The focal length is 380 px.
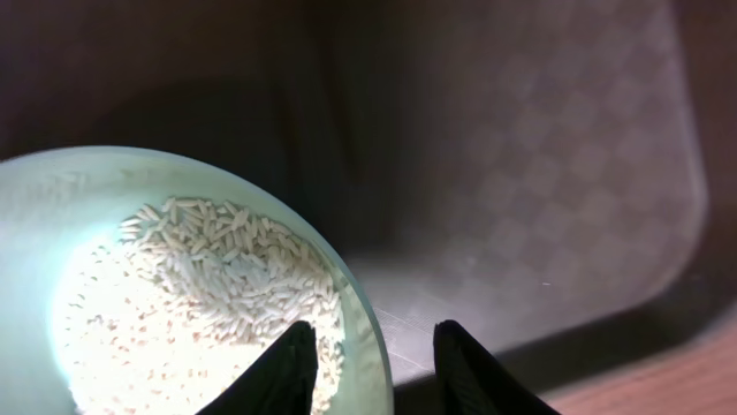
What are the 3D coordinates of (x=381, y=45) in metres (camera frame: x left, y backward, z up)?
(-0.003, -0.120, 0.052)

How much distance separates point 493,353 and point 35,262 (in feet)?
0.49

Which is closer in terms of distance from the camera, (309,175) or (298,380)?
(298,380)

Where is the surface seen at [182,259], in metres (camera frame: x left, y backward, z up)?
(0.058, -0.114, -0.016)

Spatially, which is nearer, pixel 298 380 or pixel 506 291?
pixel 298 380

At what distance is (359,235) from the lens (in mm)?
128

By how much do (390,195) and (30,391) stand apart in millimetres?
124

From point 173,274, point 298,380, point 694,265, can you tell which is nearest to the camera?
point 298,380

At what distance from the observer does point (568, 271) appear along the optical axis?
135mm

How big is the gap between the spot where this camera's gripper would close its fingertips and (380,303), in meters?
0.04

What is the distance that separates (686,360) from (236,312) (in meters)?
0.17

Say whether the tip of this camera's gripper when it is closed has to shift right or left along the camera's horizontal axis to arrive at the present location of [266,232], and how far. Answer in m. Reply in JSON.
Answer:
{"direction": "left", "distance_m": 0.031}

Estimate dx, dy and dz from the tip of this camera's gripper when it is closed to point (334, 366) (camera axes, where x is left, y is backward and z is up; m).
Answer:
(0.011, -0.025, -0.017)

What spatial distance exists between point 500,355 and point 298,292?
7.7cm

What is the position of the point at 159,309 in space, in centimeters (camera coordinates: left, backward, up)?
(6.6, -11.5, -3.1)

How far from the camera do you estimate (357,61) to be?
12.0 cm

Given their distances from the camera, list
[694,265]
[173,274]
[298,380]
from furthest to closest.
[694,265] → [173,274] → [298,380]

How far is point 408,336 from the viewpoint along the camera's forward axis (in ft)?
0.44

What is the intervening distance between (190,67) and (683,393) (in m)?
0.22

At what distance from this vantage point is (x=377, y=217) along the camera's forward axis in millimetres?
127

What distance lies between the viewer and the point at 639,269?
5.36 inches

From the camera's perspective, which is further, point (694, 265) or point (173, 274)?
point (694, 265)

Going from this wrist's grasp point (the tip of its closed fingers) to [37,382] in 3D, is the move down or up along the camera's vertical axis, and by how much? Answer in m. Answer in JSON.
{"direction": "down", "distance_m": 0.018}

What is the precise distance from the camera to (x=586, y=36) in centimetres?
12.4

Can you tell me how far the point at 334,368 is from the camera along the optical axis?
121 millimetres

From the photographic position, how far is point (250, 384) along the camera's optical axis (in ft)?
0.20

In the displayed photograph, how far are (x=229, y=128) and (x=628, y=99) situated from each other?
135 millimetres
